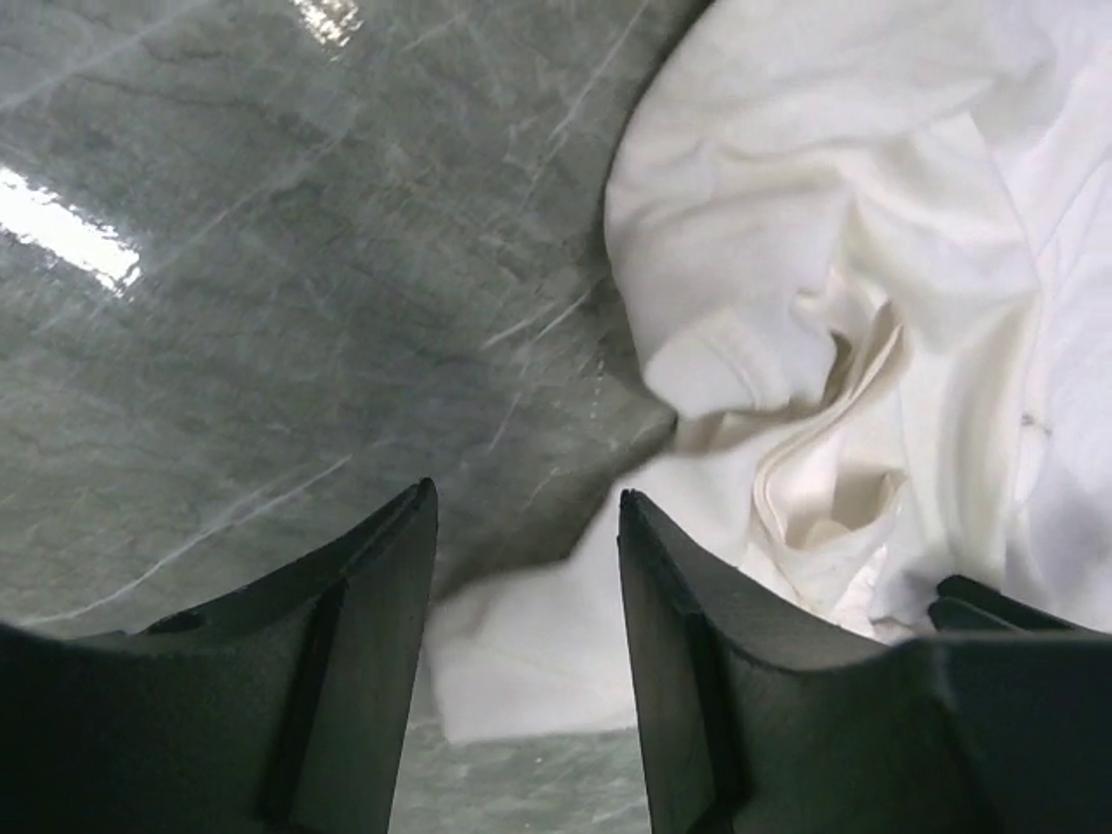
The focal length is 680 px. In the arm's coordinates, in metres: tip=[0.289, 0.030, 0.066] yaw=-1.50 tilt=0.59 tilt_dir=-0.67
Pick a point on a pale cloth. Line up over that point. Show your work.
Pale cloth: at (855, 191)
Where the gripper would land: (451, 399)
Gap right in the picture ≈ 0.127 m
Gap up in the picture ≈ 0.053 m
Picture right, in the arm's axes = (cos(yaw), sin(yaw)) = (cos(-1.50), sin(-1.50)) = (0.071, -0.997)
Picture up, in the arm's axes = (-sin(yaw), cos(yaw)) = (0.997, 0.071)
Move = gap right × picture right + gap up × picture up = 0.127 × (0.071, -0.997) + 0.053 × (0.997, 0.071) = (0.062, -0.123) m
Goal = tip + move = (0.289, 0.030) + (0.062, -0.123) = (0.351, -0.093) m
Distance to move = √(0.062² + (-0.123)²) = 0.138 m
Lined up before the move (within 0.02 m)? 0.138 ≥ 0.02, so no
